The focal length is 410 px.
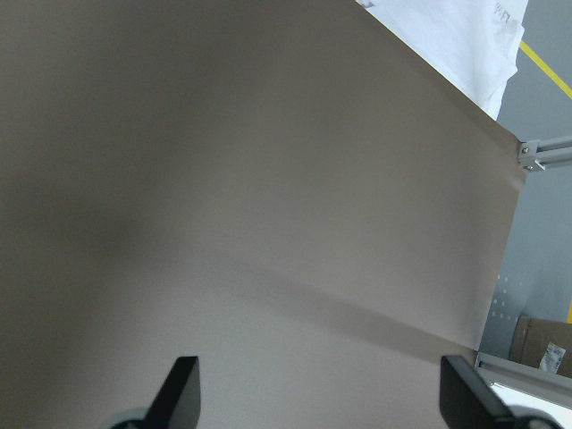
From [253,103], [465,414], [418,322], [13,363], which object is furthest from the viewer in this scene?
[418,322]

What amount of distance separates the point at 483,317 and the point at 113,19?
1.770 feet

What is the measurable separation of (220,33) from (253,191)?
0.148 meters

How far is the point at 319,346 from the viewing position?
418 mm

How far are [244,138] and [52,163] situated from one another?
16.0 cm

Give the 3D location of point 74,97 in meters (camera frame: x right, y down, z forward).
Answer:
(-0.164, -0.089, 0.318)

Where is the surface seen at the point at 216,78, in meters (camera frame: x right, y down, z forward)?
(-0.064, -0.122, 0.375)

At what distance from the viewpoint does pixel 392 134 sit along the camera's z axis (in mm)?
477

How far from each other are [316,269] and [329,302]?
0.038 metres

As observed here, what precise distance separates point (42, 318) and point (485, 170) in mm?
533

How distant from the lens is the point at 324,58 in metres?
0.434

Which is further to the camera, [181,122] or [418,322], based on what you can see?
[418,322]

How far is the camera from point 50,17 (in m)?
0.313

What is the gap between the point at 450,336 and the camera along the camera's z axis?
512 mm

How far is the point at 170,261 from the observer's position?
34.8 cm

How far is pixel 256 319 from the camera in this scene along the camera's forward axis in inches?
15.14

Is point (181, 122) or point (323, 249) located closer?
point (181, 122)

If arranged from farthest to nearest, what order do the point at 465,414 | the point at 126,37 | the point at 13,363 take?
1. the point at 126,37
2. the point at 13,363
3. the point at 465,414

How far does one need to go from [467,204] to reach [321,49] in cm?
27.6

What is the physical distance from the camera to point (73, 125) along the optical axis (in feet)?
1.040

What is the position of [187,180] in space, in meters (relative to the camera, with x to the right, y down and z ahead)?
(-0.087, -0.029, 0.358)

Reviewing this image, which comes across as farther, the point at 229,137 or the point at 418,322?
the point at 418,322

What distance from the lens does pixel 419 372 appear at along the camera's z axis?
48.4 cm
